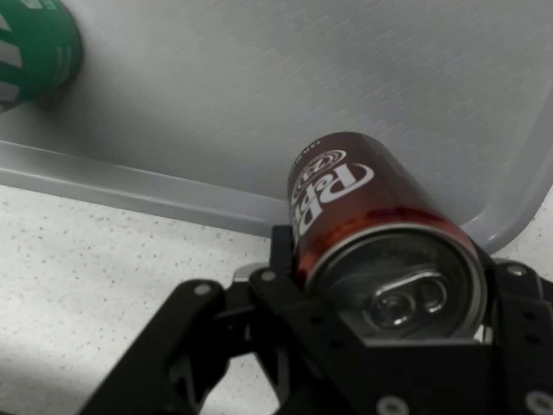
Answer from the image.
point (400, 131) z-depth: 9.7 inches.
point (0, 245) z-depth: 11.2 inches.
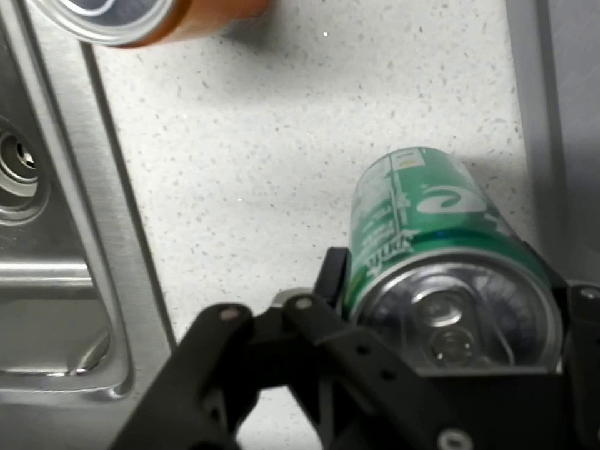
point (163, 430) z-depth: 3.2 inches.
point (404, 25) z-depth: 8.5 inches.
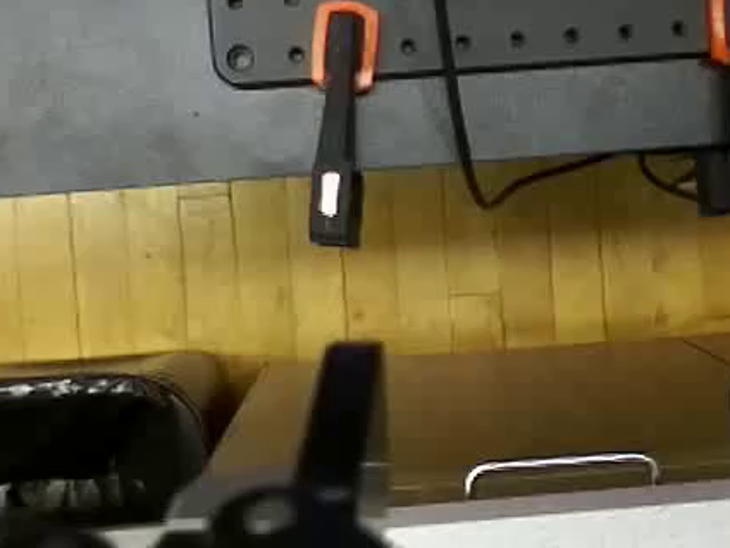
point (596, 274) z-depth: 55.7 inches.
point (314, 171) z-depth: 22.2 inches.
